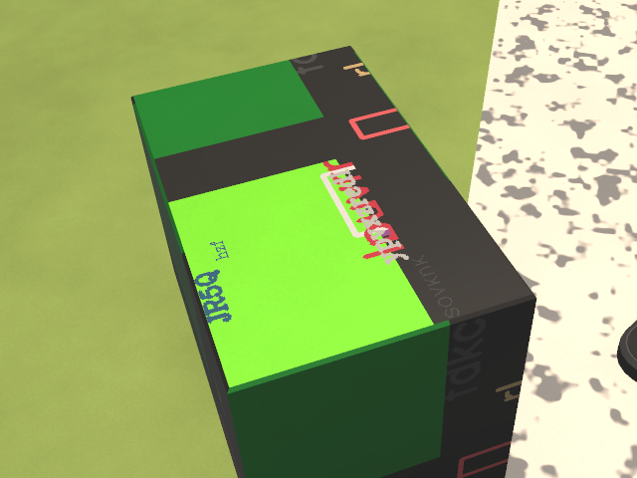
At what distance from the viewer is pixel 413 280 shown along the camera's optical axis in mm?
189

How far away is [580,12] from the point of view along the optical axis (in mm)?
421

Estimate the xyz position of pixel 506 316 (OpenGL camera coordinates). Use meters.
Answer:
(0.041, -0.017, -0.185)

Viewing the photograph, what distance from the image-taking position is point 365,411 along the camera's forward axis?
191 mm

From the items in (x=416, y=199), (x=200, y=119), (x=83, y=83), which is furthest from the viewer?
(x=83, y=83)

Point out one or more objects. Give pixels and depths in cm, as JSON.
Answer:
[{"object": "box", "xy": [334, 277], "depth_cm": 19.2}]

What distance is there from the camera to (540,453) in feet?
0.79

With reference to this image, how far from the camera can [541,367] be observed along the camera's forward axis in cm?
26.4

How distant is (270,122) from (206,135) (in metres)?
0.02

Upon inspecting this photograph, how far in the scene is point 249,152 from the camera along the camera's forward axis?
0.23 m

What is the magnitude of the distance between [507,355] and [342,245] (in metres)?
0.05

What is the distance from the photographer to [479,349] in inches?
7.48

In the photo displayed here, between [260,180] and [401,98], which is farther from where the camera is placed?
[401,98]

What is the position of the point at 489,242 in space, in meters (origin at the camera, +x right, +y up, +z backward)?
(0.040, -0.001, -0.197)

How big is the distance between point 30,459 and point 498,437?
5.39 inches

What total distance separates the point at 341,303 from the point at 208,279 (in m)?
0.03

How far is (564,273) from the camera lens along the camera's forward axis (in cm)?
29.3

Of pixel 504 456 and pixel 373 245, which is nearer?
pixel 373 245
